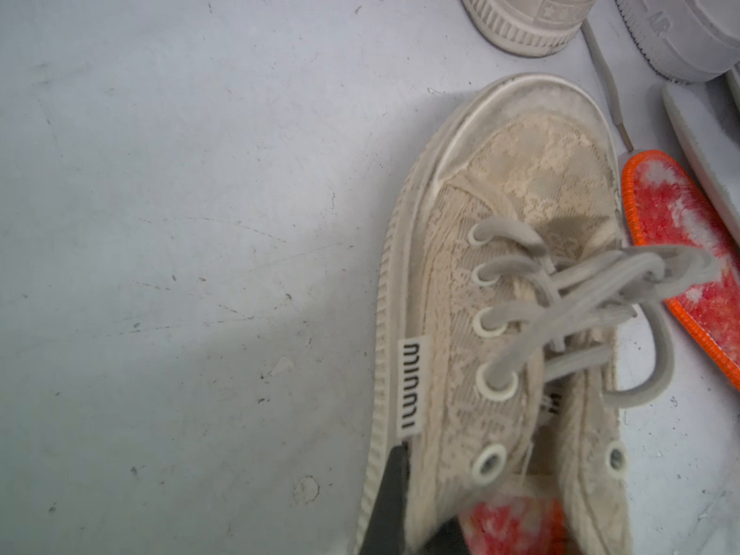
How far back from the lens is the spot at pixel (280, 355) (cm)? Tell me briefly.
Around 13.6 cm.
how far is it the spot at pixel (102, 483) to the spot at pixel (280, 355)
Answer in cm. Tell me briefly.
6.8 cm or so.
Estimate the real-world distance between the spot at pixel (653, 478) and the spot at pixel (580, 62). Answer in cm. Answer in a sentence.
My estimate is 23.8 cm.
